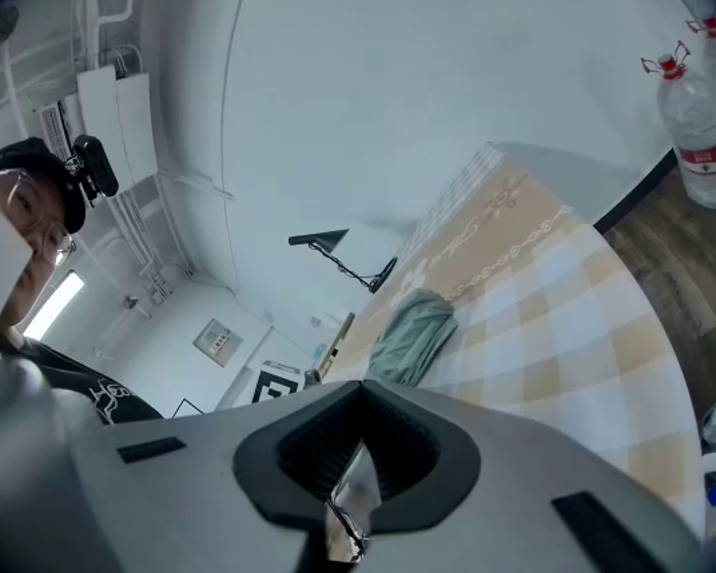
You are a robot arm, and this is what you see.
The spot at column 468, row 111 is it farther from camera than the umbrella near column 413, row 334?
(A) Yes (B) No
A
